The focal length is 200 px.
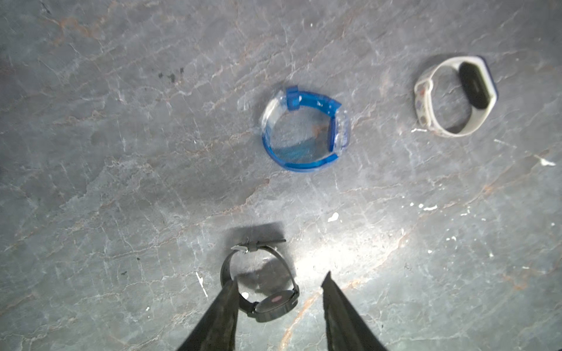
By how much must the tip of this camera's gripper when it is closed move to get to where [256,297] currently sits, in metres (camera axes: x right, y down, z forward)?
(-0.023, 0.063, 0.103)

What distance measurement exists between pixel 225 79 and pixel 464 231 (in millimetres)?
277

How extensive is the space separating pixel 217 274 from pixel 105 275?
0.111 metres

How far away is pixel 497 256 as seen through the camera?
0.658 ft

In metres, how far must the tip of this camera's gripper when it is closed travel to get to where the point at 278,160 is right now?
0.104

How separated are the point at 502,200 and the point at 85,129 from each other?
417 mm

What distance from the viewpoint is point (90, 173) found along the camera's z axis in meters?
0.190

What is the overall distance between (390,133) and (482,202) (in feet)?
0.378

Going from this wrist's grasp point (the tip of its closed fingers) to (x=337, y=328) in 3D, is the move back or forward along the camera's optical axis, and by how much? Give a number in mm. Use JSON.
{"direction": "back", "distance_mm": 23}

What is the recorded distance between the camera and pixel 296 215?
7.69 inches

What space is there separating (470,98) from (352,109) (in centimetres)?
11.4

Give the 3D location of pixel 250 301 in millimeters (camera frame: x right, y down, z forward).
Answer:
(-29, 117, 198)

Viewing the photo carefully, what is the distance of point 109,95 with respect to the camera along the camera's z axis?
0.615 feet

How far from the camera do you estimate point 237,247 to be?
0.571 feet

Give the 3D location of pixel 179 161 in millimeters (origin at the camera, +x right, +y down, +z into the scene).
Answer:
(-97, -14, 191)

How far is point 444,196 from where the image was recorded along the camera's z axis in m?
0.197

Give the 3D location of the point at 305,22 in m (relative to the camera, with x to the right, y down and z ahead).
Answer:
(0.025, -0.139, 0.188)

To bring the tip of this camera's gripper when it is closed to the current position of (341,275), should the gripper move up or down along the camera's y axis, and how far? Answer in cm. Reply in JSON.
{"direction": "down", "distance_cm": 4.3}

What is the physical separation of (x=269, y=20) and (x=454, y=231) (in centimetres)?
26.8

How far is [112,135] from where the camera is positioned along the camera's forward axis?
0.620 ft

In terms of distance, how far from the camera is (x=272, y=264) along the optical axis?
0.646ft

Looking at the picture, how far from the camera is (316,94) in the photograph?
7.51 inches
